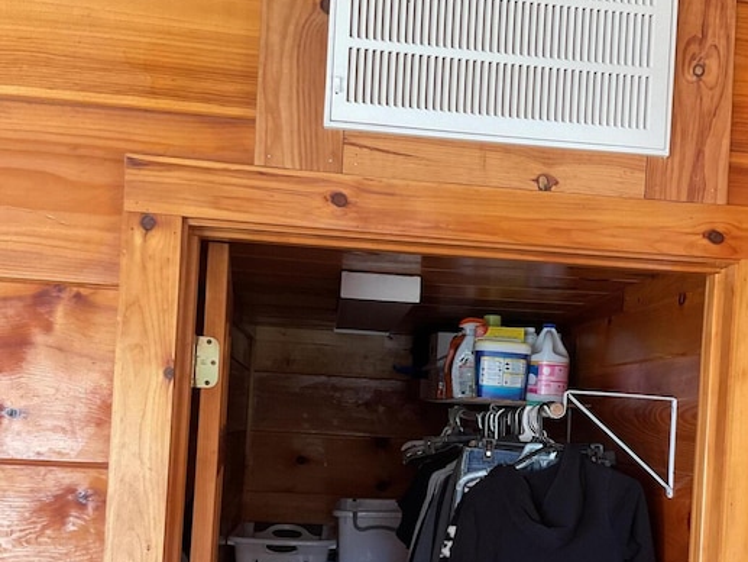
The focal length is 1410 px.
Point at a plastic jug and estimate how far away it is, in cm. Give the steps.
Position in the image: (547, 368)
Edge pixels: (544, 401), (551, 325)
Span in pixels = sqrt((551 - 544)**2 + (401 - 325)**2) = 76 px
Physical span ~ 25.0 cm
Depth = focal length * physical span / span in pixels = 1410 * 25.0 / 76 = 463.8 cm
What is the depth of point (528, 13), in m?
3.196
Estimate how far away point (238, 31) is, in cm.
314.2
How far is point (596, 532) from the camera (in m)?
4.067
